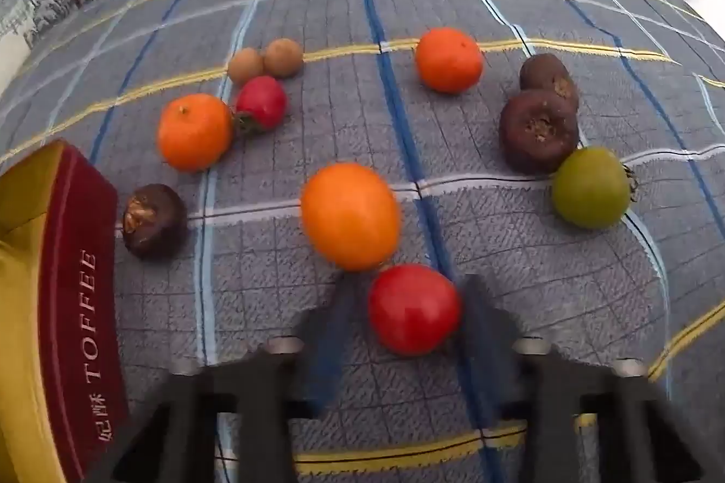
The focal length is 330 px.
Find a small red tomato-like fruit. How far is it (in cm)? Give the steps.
Position in the image: (415, 310)
Endpoints: (368, 309), (460, 309)
Apparent size = 460 − 368 = 92 px
Actual size ≈ 3.0 cm
Distance from the camera = focal length × actual size ÷ apparent size = 330 × 3.0 ÷ 92 = 10.8 cm
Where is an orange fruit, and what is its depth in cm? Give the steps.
Position in the image: (350, 215)
Endpoints: (350, 162), (350, 271)
Apparent size = 271 − 162 = 109 px
Actual size ≈ 3.8 cm
Distance from the camera = focal length × actual size ÷ apparent size = 330 × 3.8 ÷ 109 = 11.5 cm
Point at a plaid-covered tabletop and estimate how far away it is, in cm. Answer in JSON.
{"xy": [513, 261], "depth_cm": 13.4}
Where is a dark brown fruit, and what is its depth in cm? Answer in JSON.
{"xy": [152, 221], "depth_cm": 11.2}
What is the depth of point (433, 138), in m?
0.17
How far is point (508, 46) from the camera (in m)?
0.21
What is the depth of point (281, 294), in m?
0.12
